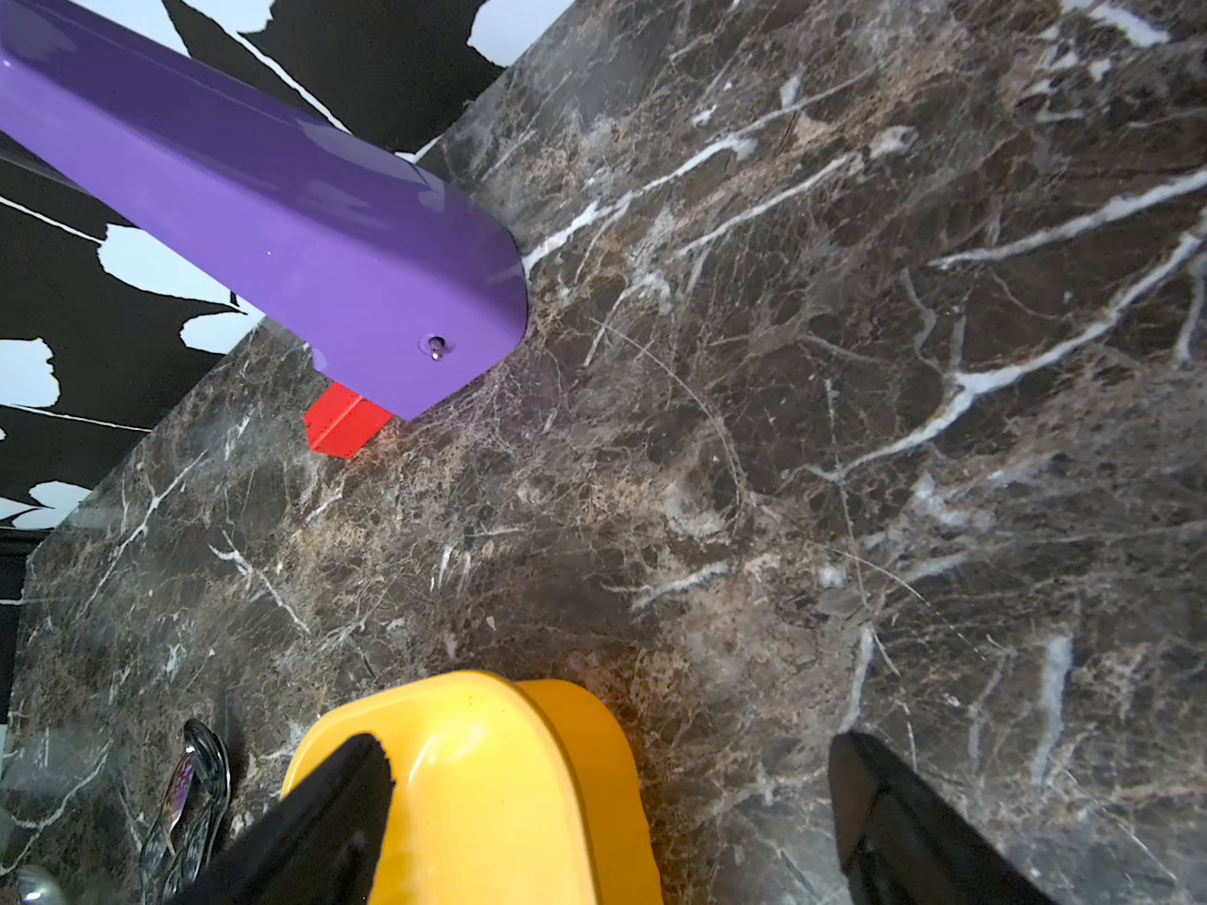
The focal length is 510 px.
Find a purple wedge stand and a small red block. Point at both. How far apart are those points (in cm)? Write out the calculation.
Purple wedge stand: at (319, 224), depth: about 21.3 cm
Small red block: at (345, 418), depth: about 32.7 cm
Gap across the image: about 8.1 cm
Depth gap = 32.7 - 21.3 = 11.4 cm
Total distance = sqrt(gap across the image^2 + depth gap^2) = sqrt(8.1^2 + 11.4^2) = 14.0 cm
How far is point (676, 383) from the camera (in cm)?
24.2
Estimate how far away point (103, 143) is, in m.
0.17
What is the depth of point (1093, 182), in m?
0.18
